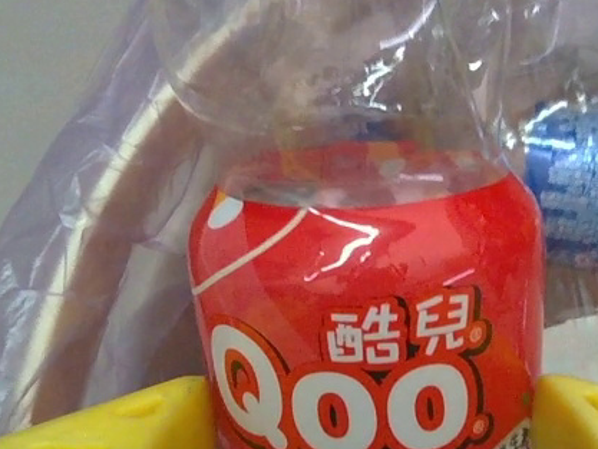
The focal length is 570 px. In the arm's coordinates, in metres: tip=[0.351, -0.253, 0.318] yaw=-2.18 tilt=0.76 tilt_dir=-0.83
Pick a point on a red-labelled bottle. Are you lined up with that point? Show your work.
Red-labelled bottle: pixel (370, 342)
Where the gripper would land, going straight down: (373, 407)
Error right in the image ≈ -0.005 m
Error up in the image ≈ 0.010 m
Image right, in the arm's axes = (cos(yaw), sin(yaw)) = (cos(-2.18), sin(-2.18)) = (-0.572, -0.820)
Image up, in the arm's axes = (-sin(yaw), cos(yaw)) = (0.820, -0.572)
Move = error right × image right + error up × image up = -0.005 × (-0.572, -0.820) + 0.010 × (0.820, -0.572) = (0.011, -0.002) m
Target = tip + move = (0.351, -0.253) + (0.011, -0.002) = (0.362, -0.255) m
Length of the move = √(0.011² + (-0.002)²) = 0.011 m
Lined up (within 0.02 m)? 0.011 < 0.02, so yes
